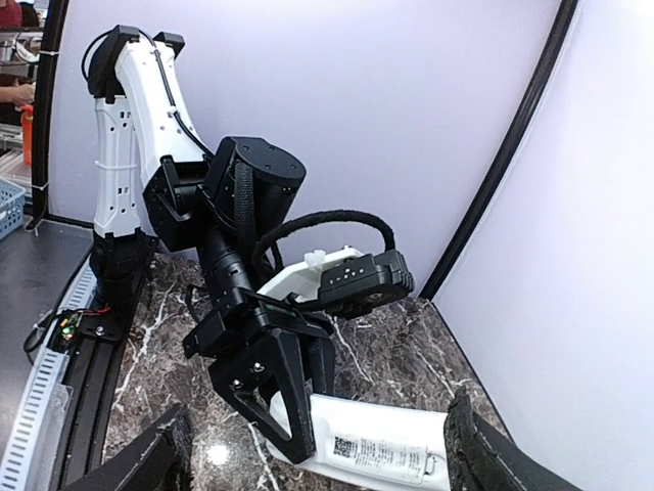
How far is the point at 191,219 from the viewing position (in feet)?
0.923

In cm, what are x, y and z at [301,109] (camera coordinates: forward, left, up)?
(64.6, 3.0, 26.5)

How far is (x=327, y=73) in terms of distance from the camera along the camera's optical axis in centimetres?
61.5

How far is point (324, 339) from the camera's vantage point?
0.237 m

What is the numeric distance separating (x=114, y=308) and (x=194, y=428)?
24.2 cm

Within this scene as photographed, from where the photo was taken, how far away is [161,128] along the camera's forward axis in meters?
0.306

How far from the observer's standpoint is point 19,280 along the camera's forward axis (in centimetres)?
46.0

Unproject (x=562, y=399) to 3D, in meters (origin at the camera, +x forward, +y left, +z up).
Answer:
(0.511, -0.467, -0.291)

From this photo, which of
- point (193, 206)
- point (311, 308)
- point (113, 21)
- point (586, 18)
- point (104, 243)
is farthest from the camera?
point (586, 18)

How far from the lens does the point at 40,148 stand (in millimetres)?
532

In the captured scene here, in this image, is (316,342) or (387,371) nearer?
(316,342)

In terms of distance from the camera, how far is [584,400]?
18.37 inches

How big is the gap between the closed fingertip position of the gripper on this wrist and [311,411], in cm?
10.6

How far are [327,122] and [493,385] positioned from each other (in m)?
0.676

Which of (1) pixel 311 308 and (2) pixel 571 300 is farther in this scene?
(2) pixel 571 300

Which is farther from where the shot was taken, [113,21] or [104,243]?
[113,21]

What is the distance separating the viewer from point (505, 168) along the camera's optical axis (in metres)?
0.781

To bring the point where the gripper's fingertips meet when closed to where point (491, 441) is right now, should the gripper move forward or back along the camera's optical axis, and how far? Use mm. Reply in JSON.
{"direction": "back", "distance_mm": 26}

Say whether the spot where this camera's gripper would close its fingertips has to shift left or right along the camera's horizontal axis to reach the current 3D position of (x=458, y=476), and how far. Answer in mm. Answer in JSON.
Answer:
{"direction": "right", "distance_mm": 40}

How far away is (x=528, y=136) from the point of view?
2.370ft

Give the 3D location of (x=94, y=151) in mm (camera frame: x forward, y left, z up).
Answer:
(601, 457, 194)

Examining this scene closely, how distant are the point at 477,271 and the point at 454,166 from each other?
0.889ft

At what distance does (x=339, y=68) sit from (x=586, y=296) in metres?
0.644

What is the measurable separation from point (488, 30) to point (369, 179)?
0.451m

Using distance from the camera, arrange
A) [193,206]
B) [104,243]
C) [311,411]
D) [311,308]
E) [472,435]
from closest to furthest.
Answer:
[472,435] → [311,411] → [311,308] → [193,206] → [104,243]

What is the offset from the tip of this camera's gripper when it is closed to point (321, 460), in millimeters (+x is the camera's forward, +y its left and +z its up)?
(81, -2, -70)

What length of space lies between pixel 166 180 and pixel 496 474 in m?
0.303
